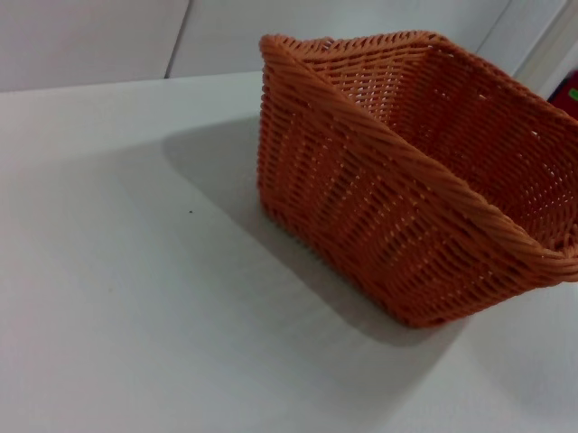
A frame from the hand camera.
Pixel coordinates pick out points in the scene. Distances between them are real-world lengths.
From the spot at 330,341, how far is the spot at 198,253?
Approximately 8.2 centimeters.

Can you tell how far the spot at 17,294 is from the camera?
Approximately 22.4 centimeters.

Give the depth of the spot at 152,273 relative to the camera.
Approximately 26.3 centimeters.

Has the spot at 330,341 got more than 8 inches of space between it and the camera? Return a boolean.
True

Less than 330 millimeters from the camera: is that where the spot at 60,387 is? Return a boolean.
True

